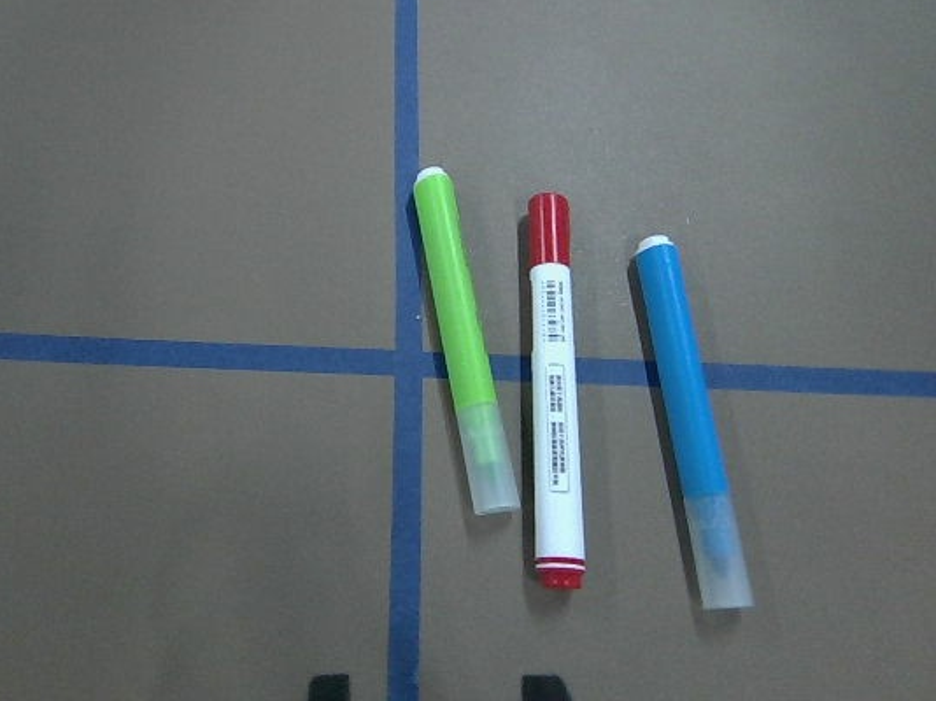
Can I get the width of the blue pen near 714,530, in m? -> 0.014 meters
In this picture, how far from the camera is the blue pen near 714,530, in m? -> 0.264 meters
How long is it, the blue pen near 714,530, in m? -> 0.130 meters
